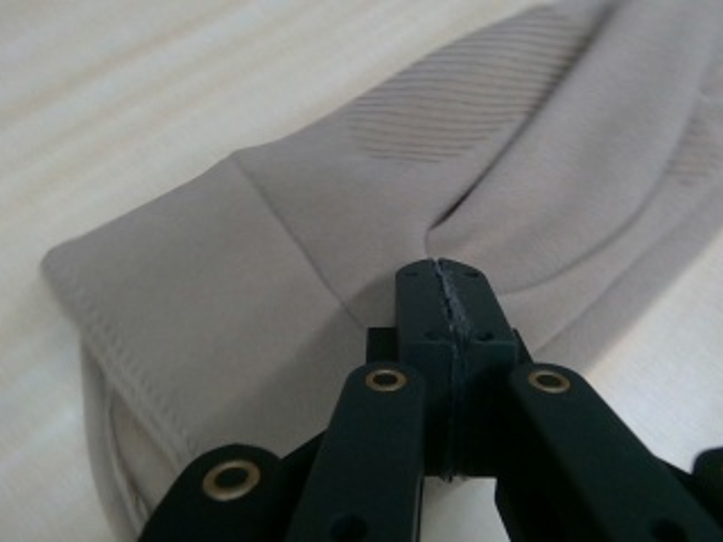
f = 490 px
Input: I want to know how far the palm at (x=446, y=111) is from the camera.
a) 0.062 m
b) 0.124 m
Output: b) 0.124 m
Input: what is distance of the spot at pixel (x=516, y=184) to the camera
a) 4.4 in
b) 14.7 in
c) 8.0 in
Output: a) 4.4 in
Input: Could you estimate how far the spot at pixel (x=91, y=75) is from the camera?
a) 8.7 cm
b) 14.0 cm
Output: b) 14.0 cm
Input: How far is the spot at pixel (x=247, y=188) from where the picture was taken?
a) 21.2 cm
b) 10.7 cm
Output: b) 10.7 cm
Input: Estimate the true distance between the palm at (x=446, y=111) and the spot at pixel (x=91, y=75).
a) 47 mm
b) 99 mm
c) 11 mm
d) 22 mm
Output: b) 99 mm
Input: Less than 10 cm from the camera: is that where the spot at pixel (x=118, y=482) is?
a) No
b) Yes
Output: b) Yes
